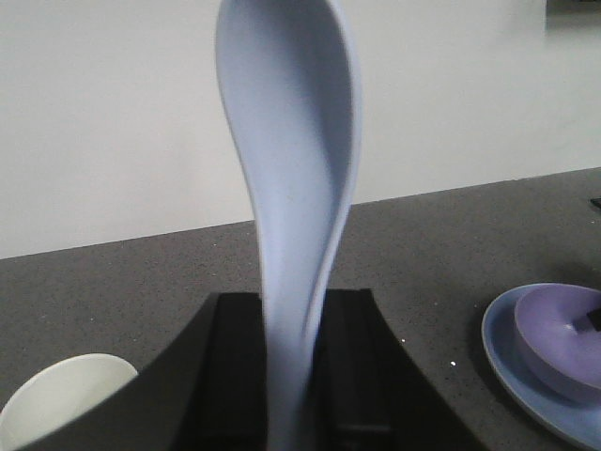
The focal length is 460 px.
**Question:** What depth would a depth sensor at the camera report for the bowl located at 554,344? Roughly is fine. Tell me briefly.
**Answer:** I'd say 492 mm.

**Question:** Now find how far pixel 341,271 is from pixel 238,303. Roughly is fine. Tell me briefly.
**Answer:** That's roughly 530 mm.

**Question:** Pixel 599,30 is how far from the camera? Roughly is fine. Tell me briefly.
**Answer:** Approximately 752 mm.

